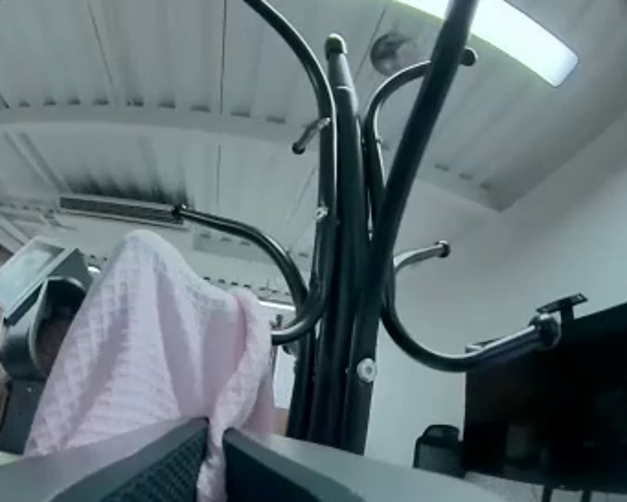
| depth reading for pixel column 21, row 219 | 2.3 metres |
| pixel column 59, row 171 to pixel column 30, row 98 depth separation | 0.7 metres |
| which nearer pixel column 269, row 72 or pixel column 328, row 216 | Pixel column 328, row 216 |
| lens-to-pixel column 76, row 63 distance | 1.2 metres |
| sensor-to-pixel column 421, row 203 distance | 2.4 metres |
